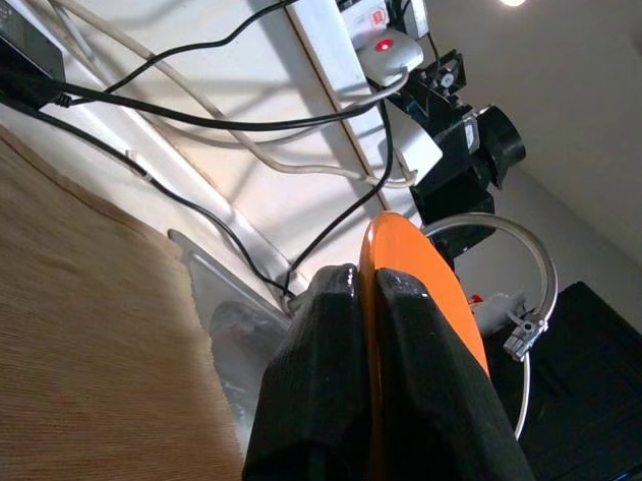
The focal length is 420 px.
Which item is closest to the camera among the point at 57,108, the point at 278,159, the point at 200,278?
the point at 57,108

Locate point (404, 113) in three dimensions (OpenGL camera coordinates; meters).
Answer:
(0.098, 0.150, -0.484)

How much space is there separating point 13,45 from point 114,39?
65 mm

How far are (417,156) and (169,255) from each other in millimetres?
300

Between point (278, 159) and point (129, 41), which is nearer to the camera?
point (129, 41)

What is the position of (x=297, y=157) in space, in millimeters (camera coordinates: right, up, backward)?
(-28, 98, -484)

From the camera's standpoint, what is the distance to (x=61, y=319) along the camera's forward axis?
20.0 cm

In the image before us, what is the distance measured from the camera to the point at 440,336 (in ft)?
0.222

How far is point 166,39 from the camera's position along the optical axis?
1.130 feet

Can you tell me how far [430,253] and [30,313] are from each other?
0.184m

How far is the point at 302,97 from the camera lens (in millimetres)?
435

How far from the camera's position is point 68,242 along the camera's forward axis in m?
0.244

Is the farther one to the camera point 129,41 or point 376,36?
point 376,36

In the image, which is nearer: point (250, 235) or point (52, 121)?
point (52, 121)

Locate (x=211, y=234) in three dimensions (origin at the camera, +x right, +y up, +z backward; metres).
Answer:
(-0.130, 0.007, -0.486)

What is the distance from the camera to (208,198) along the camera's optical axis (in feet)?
1.561

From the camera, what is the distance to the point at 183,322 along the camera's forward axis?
0.315 meters

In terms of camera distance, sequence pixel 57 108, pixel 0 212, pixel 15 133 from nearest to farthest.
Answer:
pixel 0 212
pixel 15 133
pixel 57 108

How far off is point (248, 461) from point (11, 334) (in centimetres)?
16.2

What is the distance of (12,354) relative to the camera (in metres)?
0.165

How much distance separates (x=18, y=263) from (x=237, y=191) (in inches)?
12.18

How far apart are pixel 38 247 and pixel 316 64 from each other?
0.292 meters

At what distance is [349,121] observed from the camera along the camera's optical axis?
444 mm
